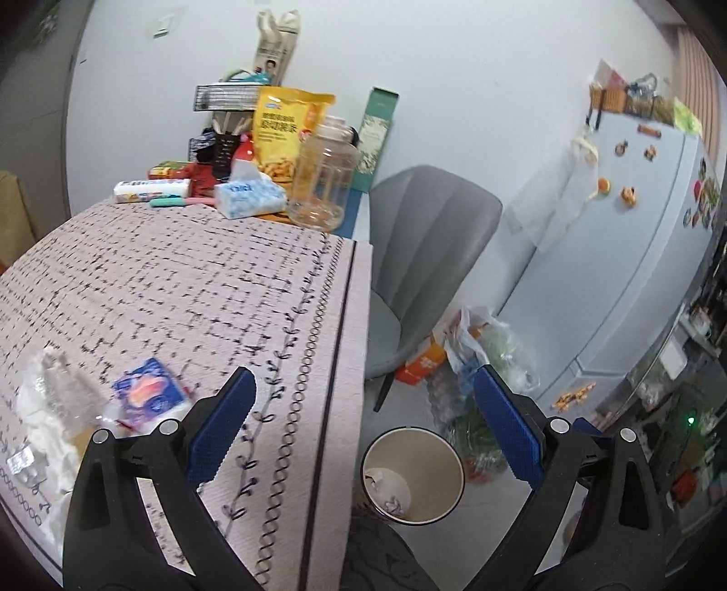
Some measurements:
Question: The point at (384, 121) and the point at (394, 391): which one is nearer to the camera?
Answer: point at (384, 121)

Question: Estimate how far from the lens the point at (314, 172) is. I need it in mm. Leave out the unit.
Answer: 493

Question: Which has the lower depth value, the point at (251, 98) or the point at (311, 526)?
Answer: point at (311, 526)

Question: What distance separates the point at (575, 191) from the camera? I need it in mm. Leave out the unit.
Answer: 745

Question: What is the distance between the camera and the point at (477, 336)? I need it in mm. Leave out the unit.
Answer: 1030

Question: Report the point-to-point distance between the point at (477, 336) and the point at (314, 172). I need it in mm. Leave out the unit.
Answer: 865

